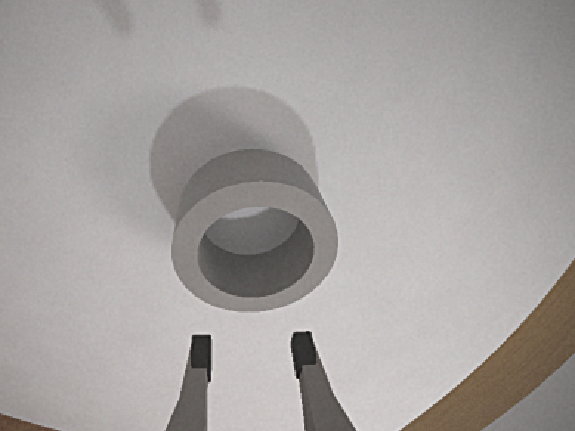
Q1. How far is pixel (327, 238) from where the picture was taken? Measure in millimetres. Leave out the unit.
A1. 218

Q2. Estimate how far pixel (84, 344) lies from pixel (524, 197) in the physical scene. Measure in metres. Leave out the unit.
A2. 0.50

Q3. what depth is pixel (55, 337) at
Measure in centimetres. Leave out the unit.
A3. 30

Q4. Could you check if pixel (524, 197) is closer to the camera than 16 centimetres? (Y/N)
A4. N

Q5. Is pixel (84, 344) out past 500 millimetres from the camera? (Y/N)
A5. N

